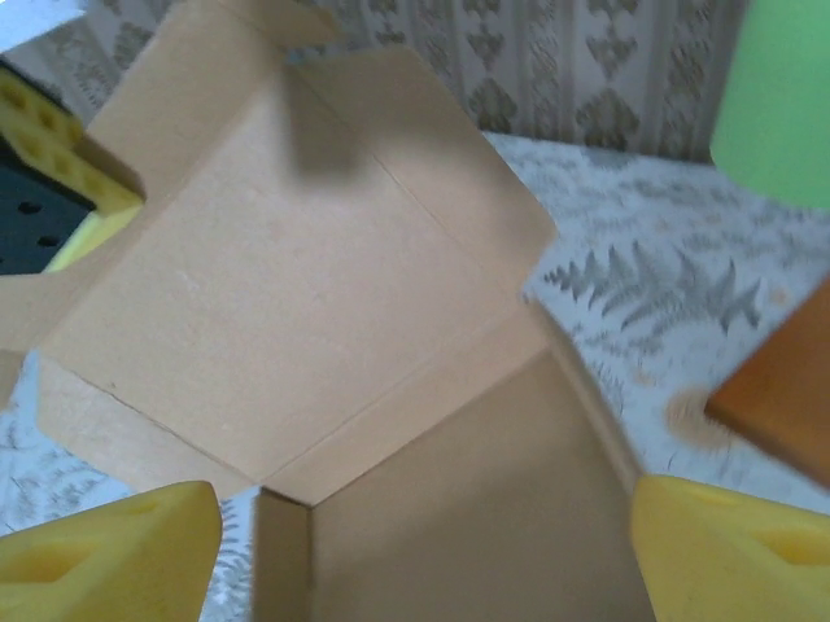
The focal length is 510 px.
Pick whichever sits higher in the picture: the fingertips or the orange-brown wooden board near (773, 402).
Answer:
The orange-brown wooden board near (773, 402).
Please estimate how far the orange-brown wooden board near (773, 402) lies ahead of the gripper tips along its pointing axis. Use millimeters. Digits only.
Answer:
167
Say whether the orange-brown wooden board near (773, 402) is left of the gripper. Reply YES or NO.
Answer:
NO.
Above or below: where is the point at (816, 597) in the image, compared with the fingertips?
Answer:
Below.
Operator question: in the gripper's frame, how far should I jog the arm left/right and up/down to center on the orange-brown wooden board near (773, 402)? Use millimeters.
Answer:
204 right; 98 down
